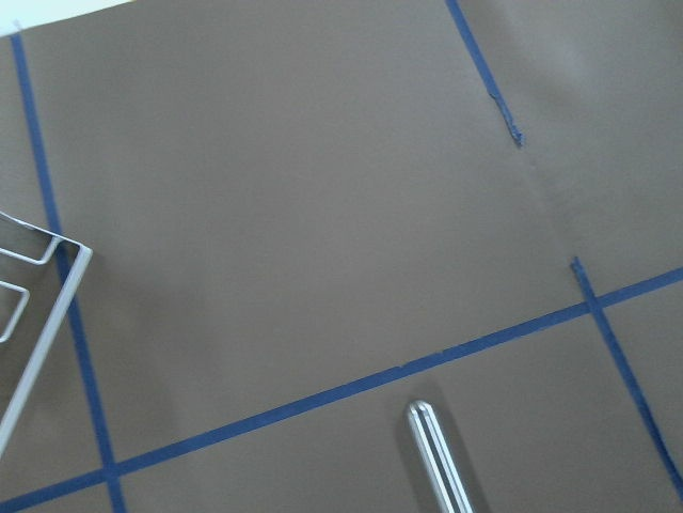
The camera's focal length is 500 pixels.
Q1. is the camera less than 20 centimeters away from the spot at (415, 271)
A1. no

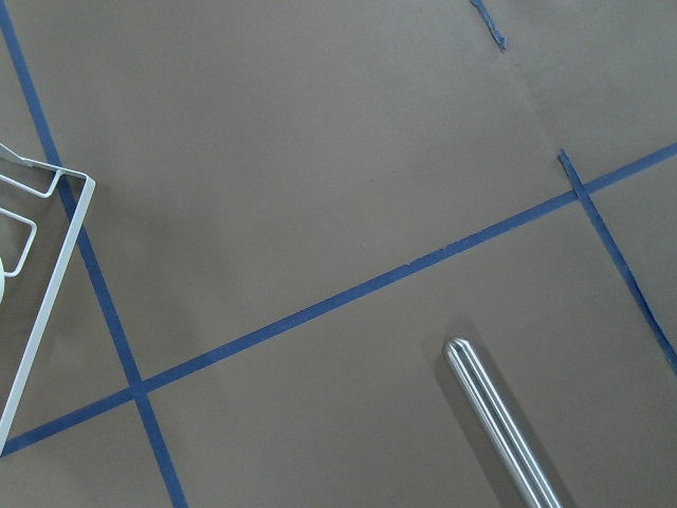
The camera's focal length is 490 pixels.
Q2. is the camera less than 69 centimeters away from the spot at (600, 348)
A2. yes

